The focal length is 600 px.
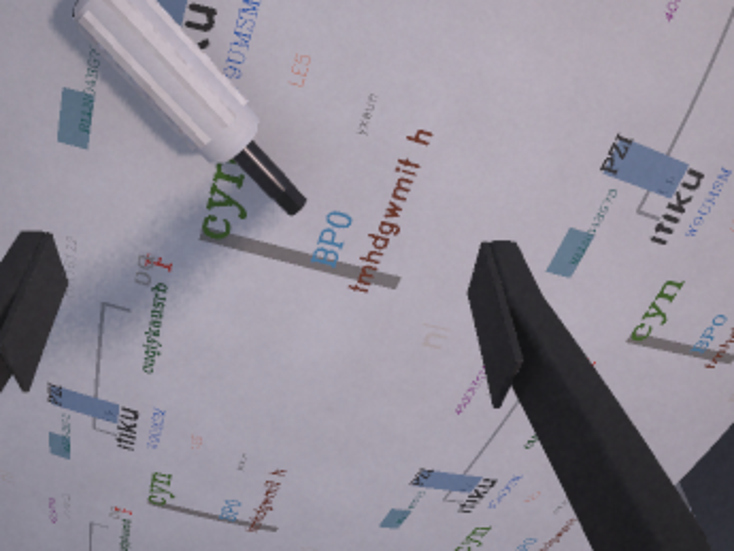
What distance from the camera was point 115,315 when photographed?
0.846 ft

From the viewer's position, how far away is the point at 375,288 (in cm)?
25.5

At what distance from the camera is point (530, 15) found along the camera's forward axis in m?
0.191

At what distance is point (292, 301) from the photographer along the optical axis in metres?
0.256

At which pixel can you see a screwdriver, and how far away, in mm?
[177, 81], 175 mm

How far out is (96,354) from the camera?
0.271 metres

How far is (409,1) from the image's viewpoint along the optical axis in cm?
18.7
